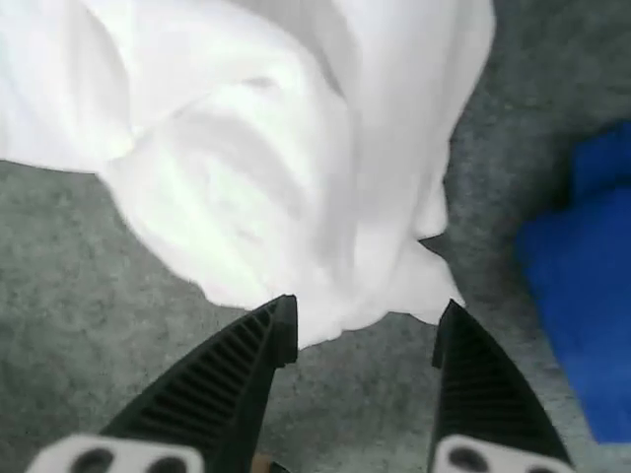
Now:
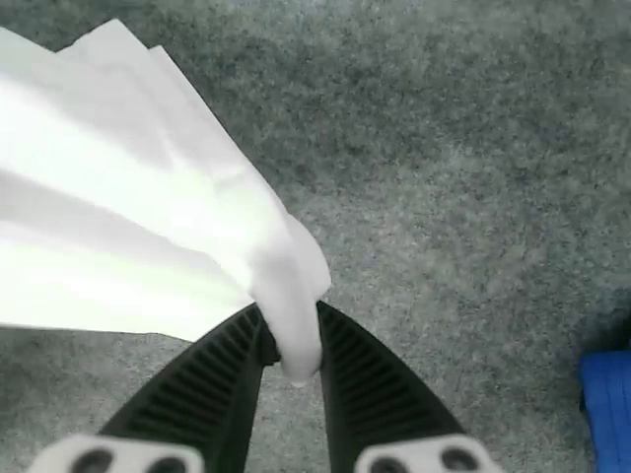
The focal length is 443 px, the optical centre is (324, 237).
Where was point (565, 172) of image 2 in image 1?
out of view
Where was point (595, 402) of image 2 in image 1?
[537, 279]
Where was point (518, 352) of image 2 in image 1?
[441, 233]
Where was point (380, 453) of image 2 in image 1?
on the gripper
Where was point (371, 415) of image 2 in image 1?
on the gripper
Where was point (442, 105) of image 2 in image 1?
out of view
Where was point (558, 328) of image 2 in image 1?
[485, 197]
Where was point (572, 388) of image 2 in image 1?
[517, 268]
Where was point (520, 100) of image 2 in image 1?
out of view
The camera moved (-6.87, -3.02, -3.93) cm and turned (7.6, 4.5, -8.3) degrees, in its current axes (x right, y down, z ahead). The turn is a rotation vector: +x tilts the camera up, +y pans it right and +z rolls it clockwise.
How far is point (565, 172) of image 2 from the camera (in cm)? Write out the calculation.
In image 1: out of view, so can't triangulate
Depth by eye ~ 20.8 cm
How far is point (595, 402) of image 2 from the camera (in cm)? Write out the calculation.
In image 1: (537, 279)
Lens distortion: small
Corrected for the turn = (537, 279) rotated by (-7.6, -4.5, 8.3) degrees = (488, 365)
Shift in x = 488 - 595 = -107 px
Pixels from centre = 488 - 324 = 164 px
Depth = (focal length * move right - pixels from centre * move ahead) / shift = (443 * (-6.87) - 164 * (-3.93)) / (-107) = (-3043.41 - (-644.52)) / (-107) = -2398.89 / (-107) = 22.4 cm
